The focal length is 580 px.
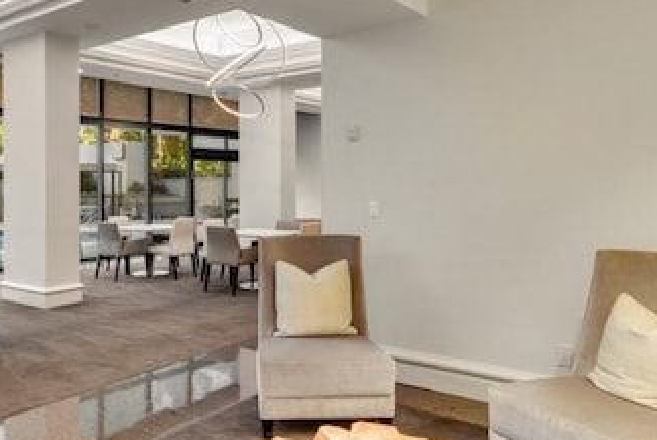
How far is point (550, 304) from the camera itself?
381 centimetres

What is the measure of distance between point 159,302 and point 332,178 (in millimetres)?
3015

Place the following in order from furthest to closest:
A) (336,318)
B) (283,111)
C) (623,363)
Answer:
(283,111) → (336,318) → (623,363)

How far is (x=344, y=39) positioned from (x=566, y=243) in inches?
83.4

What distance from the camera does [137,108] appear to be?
959 centimetres

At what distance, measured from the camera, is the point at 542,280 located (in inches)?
151

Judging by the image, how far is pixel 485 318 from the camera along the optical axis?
4.01 meters

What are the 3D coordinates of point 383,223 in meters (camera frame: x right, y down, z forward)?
(0.37, 0.01, 4.39)

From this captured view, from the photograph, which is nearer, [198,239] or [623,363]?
[623,363]

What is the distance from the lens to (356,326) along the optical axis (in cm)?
373

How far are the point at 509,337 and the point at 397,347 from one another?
2.59ft

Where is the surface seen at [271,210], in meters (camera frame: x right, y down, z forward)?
(-1.00, -0.17, 9.67)

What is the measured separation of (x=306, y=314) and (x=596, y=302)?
1542 millimetres

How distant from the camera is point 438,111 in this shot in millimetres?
4134

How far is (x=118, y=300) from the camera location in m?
6.50

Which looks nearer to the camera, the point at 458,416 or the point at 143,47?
the point at 458,416

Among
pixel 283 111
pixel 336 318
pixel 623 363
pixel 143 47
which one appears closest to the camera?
pixel 623 363

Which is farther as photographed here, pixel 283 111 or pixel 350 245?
pixel 283 111

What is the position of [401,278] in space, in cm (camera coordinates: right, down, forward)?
(49, 41, 433)

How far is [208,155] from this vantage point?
36.6 feet

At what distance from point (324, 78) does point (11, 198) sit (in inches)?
156

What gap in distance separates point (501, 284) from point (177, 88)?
7.19 metres

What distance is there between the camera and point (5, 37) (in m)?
5.82
